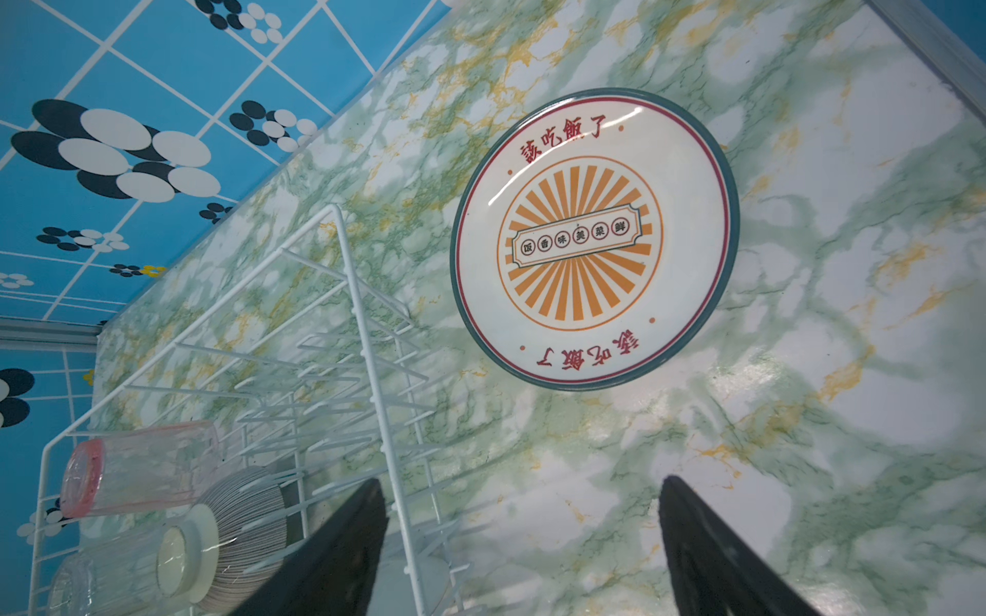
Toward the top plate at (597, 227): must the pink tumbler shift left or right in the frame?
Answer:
right
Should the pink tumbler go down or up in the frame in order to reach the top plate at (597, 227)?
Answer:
up
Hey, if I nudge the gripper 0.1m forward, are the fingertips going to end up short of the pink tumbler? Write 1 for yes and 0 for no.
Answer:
1
